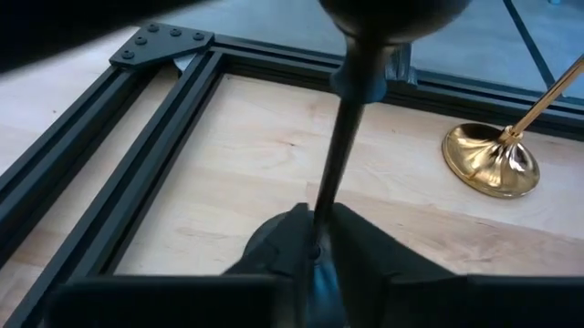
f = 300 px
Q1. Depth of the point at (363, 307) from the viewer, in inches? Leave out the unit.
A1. 2.7

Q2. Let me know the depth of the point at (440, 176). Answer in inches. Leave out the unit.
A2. 8.3

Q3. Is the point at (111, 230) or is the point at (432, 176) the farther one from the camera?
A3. point at (432, 176)

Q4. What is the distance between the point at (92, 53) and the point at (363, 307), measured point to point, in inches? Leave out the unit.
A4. 12.2

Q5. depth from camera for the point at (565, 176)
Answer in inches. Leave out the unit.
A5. 9.0

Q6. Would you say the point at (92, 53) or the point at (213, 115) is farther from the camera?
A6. point at (92, 53)

